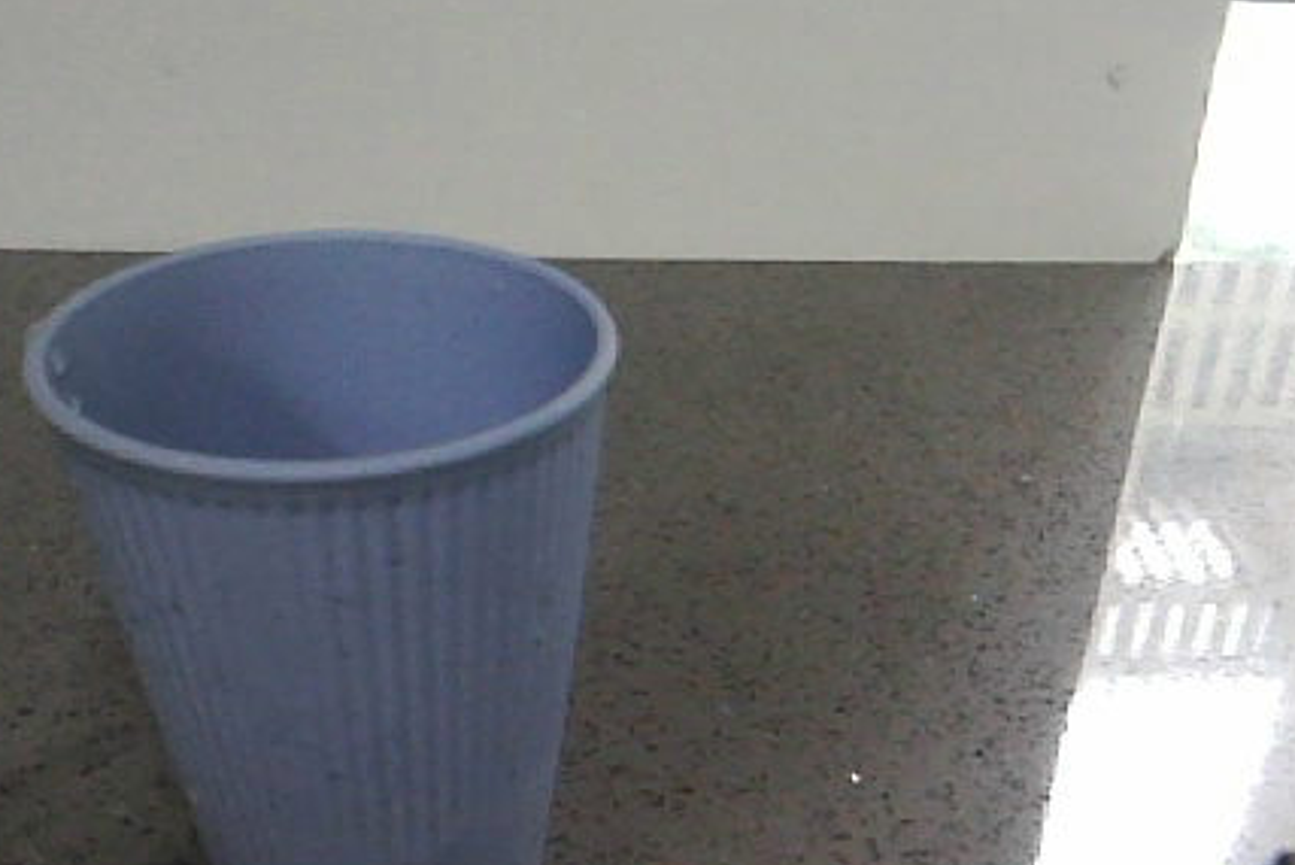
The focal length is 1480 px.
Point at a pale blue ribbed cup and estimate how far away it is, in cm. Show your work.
Pixel: (341, 599)
Endpoints: (141, 671), (594, 498)
Apparent size = √((594 - 141)² + (671 - 498)²) = 485 px
Actual size ≈ 7.1 cm
Distance = focal length × actual size / apparent size = 1480 × 7.1 / 485 = 21.7 cm
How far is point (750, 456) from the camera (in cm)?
41.8
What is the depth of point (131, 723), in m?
0.309
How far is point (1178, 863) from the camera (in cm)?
29.1
